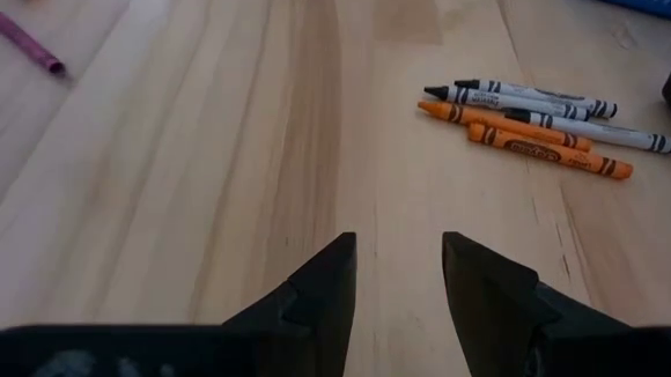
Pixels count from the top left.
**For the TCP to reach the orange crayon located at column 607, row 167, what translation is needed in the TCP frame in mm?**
108 mm right; 0 mm up; 84 mm forward

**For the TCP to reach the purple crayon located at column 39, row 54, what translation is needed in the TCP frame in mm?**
200 mm left; 54 mm up; 126 mm forward

